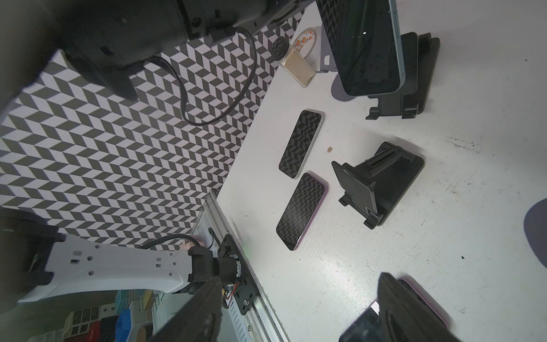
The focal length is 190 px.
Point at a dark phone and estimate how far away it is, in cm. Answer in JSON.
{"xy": [308, 194], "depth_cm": 39.2}
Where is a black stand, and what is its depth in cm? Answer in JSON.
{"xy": [367, 194], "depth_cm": 23.4}
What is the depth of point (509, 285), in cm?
20.1
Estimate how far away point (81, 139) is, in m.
0.429
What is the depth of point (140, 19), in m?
0.092
